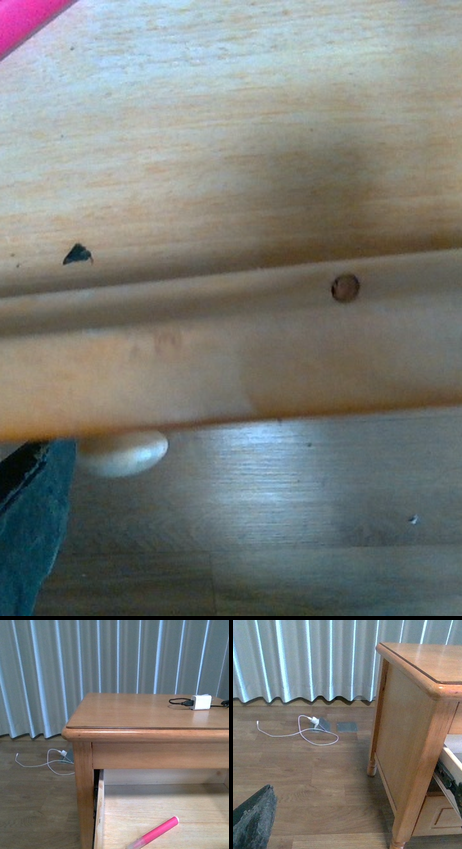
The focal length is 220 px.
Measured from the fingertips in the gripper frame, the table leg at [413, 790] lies 14.0 cm right, 23.6 cm down and 27.6 cm forward.
